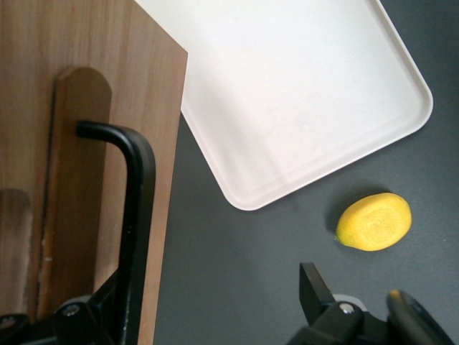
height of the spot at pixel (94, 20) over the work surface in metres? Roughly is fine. Measured up from the work surface, the spot at pixel (94, 20) is at 0.25 meters.
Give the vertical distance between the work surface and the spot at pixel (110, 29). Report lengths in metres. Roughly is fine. Relative to the work surface, the height of the spot at pixel (110, 29) is 0.24 meters.
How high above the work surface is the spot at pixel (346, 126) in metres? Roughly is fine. Measured up from the work surface, the spot at pixel (346, 126) is at 0.00 meters.
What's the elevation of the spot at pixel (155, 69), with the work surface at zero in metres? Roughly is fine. The spot at pixel (155, 69) is 0.20 meters above the work surface.
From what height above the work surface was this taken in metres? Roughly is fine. The camera is 0.37 meters above the work surface.
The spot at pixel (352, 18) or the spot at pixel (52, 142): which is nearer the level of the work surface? The one that's lower is the spot at pixel (352, 18).
